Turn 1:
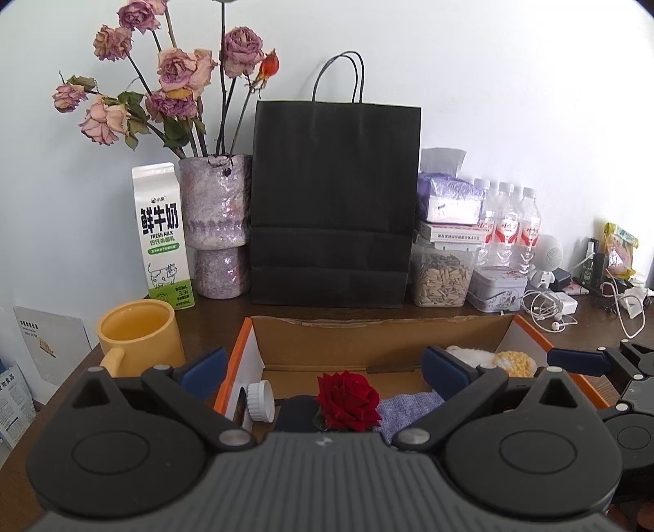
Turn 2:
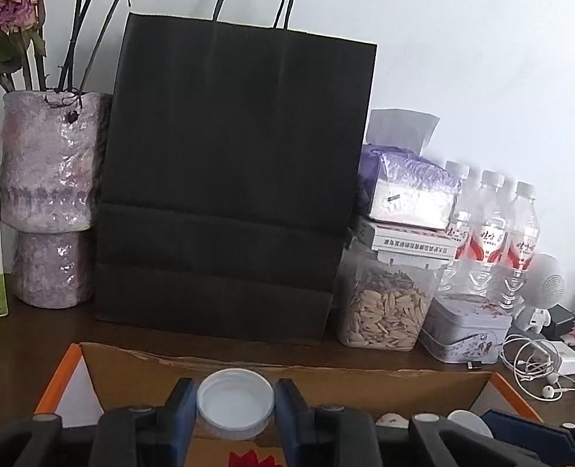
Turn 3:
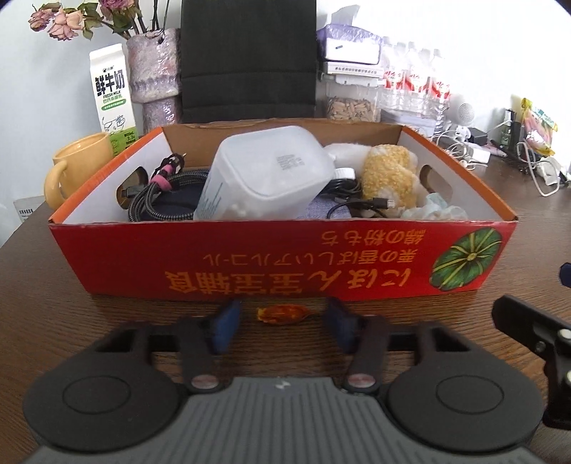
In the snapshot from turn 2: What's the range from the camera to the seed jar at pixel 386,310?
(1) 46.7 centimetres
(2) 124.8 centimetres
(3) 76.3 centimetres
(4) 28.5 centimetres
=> (1) 46.7 centimetres
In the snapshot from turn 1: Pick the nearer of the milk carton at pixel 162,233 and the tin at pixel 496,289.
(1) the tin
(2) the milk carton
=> (2) the milk carton
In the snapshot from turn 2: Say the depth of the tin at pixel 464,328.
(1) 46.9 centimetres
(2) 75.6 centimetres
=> (1) 46.9 centimetres
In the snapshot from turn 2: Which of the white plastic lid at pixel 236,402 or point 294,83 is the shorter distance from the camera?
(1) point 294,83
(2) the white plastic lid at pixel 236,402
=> (2) the white plastic lid at pixel 236,402
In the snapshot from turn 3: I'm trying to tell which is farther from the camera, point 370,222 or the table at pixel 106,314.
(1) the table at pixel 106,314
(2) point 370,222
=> (1) the table at pixel 106,314
